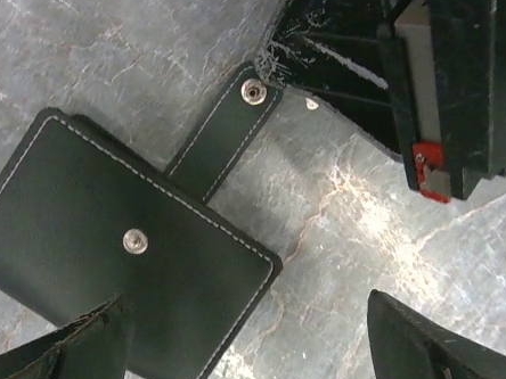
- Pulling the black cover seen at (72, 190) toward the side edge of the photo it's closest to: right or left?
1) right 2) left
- 2
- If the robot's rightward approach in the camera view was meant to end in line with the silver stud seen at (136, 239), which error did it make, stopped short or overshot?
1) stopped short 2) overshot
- 2
